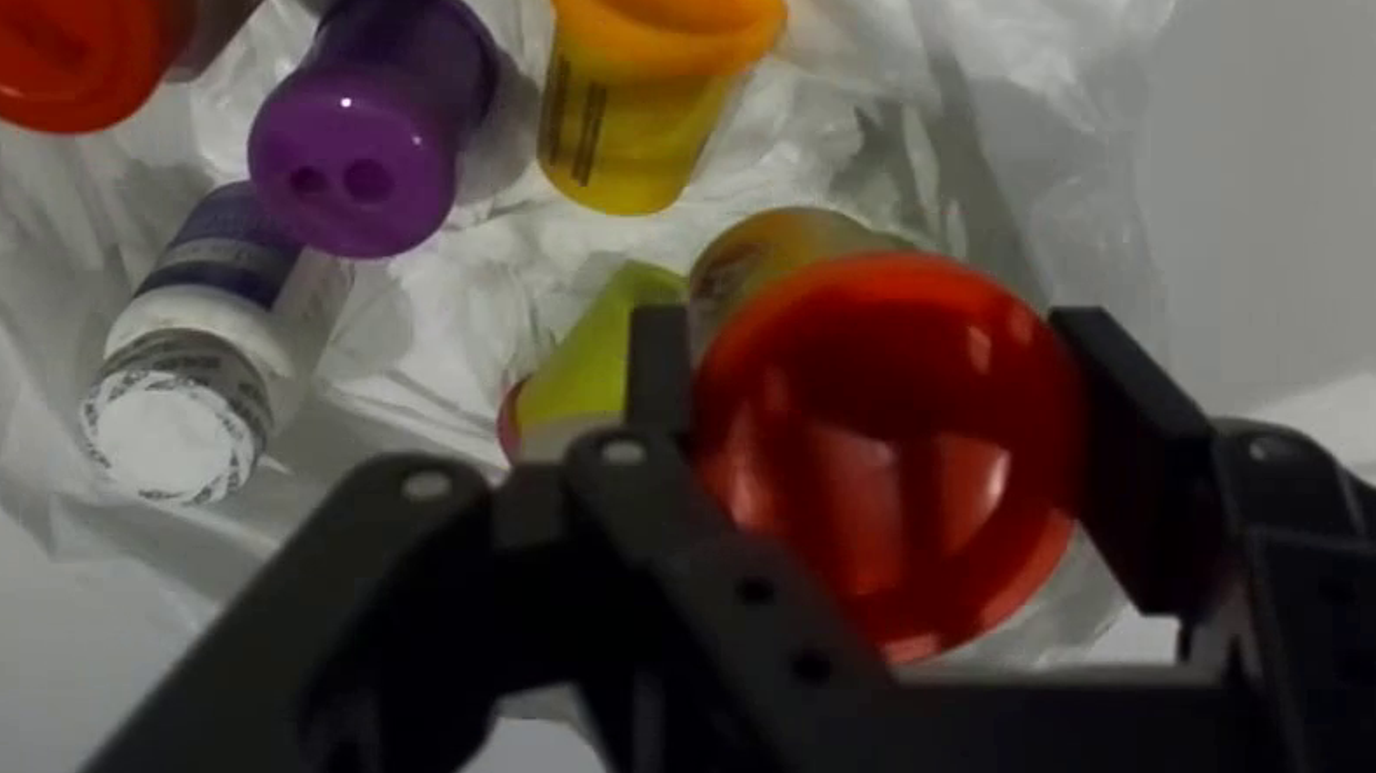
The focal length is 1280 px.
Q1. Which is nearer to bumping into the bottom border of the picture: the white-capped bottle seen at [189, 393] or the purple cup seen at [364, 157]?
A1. The white-capped bottle

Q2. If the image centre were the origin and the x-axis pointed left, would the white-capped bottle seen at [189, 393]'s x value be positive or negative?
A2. Positive

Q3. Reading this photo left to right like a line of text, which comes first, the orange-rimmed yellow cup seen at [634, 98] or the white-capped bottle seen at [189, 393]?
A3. The white-capped bottle

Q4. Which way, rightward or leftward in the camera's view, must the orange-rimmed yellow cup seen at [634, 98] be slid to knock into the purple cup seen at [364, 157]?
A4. Leftward

